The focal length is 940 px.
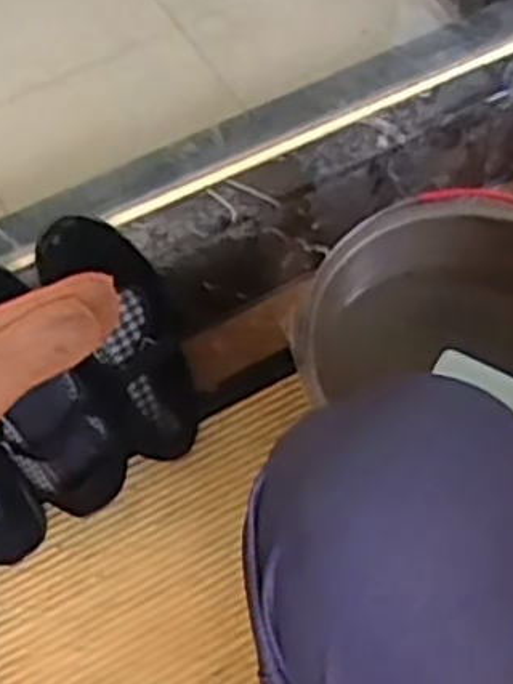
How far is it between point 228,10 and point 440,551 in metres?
1.037

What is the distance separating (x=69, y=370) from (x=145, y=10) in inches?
23.34

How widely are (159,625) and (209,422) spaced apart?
0.195 metres

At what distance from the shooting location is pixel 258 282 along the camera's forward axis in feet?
3.130

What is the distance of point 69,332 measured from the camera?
782 mm

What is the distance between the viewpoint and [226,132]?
867 mm

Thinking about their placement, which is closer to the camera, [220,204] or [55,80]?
[220,204]

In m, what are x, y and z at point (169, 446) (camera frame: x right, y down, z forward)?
(-0.080, 0.096, 0.856)

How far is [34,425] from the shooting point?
799 millimetres

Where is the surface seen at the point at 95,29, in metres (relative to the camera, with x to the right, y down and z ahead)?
(-0.192, -0.369, 1.173)

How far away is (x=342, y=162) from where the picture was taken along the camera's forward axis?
0.877 metres

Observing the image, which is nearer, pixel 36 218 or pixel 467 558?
pixel 467 558

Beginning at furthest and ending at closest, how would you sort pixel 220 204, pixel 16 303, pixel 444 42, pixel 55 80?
1. pixel 55 80
2. pixel 444 42
3. pixel 220 204
4. pixel 16 303

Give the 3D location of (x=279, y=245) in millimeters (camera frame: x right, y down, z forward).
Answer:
(23, -92, 939)

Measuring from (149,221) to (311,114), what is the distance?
185mm

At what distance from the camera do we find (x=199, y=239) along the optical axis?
0.843 meters

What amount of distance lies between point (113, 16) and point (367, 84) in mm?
404

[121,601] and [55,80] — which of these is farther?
[55,80]

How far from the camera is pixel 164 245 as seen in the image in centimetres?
83.0

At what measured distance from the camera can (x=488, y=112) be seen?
3.074ft

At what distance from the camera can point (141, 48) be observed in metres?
1.160

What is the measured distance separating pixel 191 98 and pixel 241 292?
1.086ft

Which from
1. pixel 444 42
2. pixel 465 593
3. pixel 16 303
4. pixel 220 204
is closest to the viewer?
pixel 465 593
